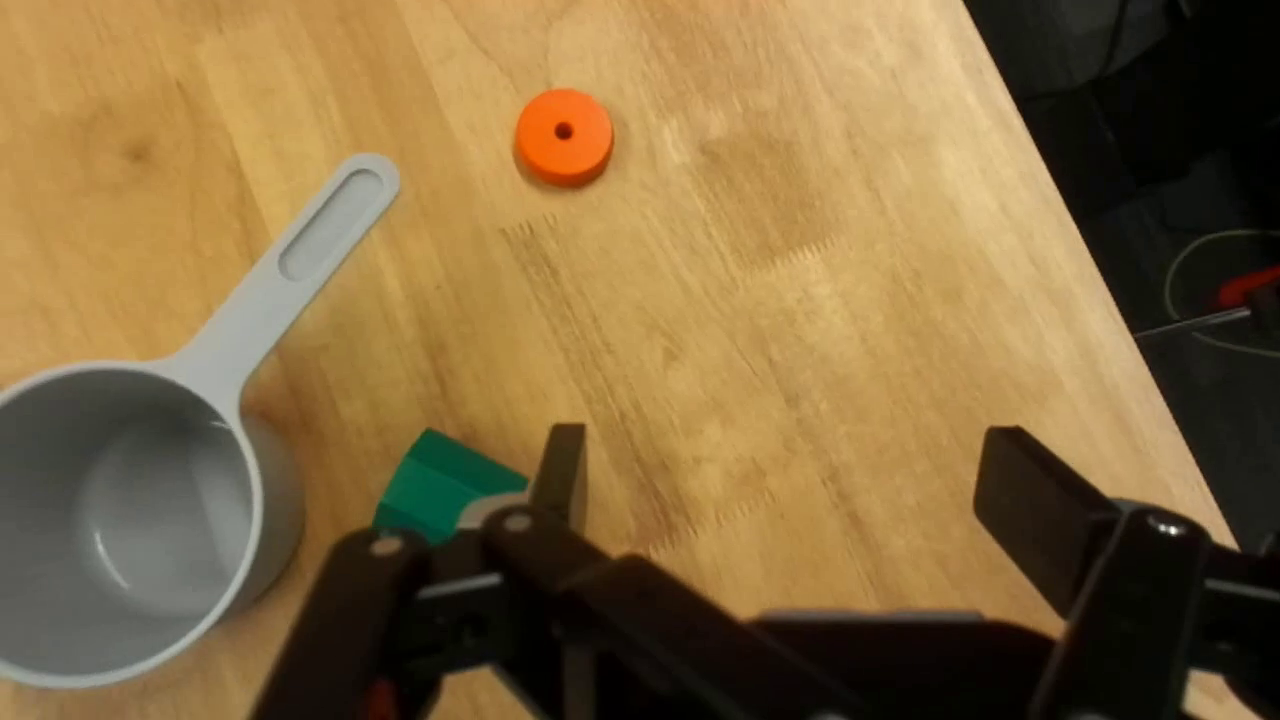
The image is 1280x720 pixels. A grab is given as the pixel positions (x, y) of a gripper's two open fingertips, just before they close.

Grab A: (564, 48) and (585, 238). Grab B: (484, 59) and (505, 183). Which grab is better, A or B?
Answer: A

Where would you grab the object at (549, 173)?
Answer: [[486, 139], [638, 145]]

